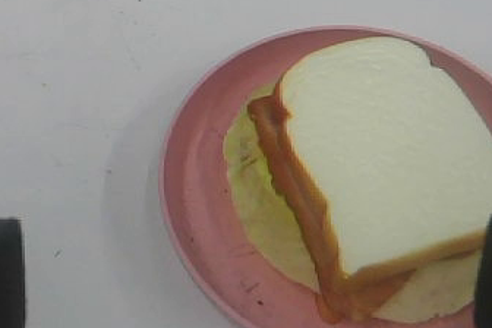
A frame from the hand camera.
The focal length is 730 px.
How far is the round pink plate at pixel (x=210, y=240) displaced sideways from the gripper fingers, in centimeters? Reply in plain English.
To line the gripper up with the round pink plate at pixel (x=210, y=240), it needs to move 1.7 cm to the left.
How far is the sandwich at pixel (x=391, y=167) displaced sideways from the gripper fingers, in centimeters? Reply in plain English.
To line the gripper up with the sandwich at pixel (x=391, y=167), it needs to move 7.4 cm to the right.
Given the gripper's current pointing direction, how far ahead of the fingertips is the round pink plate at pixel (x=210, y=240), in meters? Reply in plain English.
For the fingertips to be even with the round pink plate at pixel (x=210, y=240), the arm must advance 0.229 m.
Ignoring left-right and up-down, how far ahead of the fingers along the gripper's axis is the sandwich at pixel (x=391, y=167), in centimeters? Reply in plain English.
Along the tool axis, the sandwich at pixel (x=391, y=167) sits beyond the tool tip by 21.9 cm.
